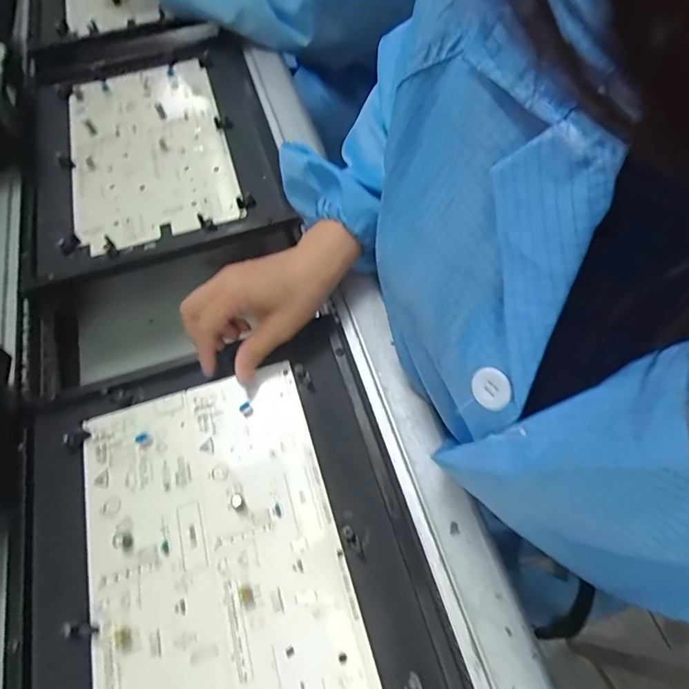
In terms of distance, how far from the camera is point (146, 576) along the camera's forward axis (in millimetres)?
316

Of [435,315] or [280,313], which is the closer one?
[435,315]

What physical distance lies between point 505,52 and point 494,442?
0.170 meters

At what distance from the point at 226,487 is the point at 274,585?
0.253 ft

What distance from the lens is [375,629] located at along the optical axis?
0.977ft

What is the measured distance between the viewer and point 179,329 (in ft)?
1.848

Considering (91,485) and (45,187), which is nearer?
(91,485)

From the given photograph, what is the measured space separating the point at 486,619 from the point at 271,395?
22.0 cm

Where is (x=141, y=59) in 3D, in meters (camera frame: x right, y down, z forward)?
(-0.278, -0.390, 0.622)

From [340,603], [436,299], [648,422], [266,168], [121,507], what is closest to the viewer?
[648,422]

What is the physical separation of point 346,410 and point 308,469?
5.6 centimetres

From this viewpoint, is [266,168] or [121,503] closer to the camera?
[121,503]

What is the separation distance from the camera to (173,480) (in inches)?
13.62

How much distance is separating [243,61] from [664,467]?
2.059 ft

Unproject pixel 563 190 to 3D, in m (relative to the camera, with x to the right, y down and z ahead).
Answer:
(0.084, -0.059, 0.175)

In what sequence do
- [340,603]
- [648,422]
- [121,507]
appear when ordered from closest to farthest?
[648,422]
[340,603]
[121,507]

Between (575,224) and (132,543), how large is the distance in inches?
13.40

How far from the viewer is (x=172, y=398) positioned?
14.85 inches

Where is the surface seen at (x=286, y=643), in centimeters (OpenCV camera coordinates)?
(-3.8, 19.4, 29.6)

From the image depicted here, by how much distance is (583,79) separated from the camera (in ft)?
0.557

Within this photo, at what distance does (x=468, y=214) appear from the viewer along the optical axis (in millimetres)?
216

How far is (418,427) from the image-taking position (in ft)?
1.155

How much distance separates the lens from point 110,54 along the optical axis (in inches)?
24.41
